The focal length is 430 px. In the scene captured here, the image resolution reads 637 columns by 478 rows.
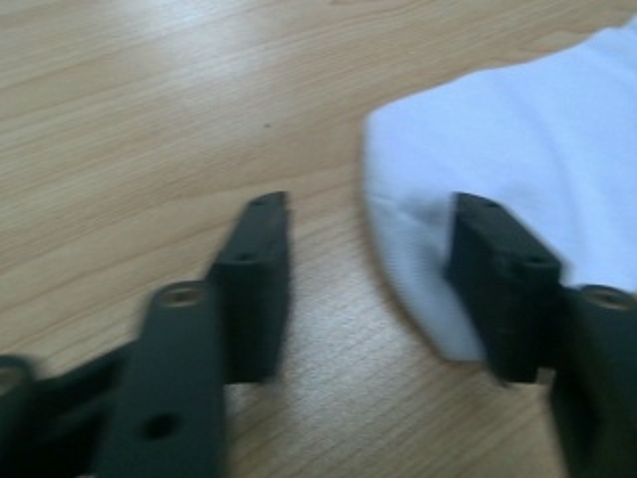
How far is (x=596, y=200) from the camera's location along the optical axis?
12.1 cm

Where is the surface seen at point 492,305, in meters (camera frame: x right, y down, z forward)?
(0.032, 0.012, 0.077)

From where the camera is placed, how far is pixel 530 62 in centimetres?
15.0

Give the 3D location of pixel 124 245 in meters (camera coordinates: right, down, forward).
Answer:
(-0.050, 0.002, 0.115)

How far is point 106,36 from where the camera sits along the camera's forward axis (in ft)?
0.50

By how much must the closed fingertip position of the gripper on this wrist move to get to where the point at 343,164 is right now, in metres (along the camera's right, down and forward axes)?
(-0.009, -0.024, 0.017)

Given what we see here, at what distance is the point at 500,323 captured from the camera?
74 mm

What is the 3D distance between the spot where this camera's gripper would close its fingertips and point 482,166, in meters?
0.04

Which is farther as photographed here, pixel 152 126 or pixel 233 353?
pixel 152 126

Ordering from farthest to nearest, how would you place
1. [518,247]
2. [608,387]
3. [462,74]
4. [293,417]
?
[462,74]
[293,417]
[518,247]
[608,387]

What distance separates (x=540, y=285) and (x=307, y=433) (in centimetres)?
5.8

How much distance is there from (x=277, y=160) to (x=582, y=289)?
87 mm

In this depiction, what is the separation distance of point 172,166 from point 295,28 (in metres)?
0.07

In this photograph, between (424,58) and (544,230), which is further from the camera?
(424,58)

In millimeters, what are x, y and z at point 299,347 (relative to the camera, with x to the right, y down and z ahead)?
(-4, 26, 103)

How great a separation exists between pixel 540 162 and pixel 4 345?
141 mm

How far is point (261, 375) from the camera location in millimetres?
79

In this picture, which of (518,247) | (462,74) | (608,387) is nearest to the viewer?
(608,387)

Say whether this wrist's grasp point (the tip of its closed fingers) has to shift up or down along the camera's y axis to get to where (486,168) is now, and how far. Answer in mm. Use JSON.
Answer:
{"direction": "up", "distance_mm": 21}

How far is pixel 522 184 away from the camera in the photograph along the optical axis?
0.11 meters

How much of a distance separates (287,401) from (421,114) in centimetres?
8.7

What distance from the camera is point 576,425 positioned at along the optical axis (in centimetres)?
6.4

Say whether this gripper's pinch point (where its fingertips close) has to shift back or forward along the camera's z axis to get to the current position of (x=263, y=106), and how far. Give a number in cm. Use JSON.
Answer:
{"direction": "forward", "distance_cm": 2.8}

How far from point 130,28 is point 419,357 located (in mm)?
146

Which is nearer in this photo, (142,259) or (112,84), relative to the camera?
(142,259)

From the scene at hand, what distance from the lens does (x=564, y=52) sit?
153mm

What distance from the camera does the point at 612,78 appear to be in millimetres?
146
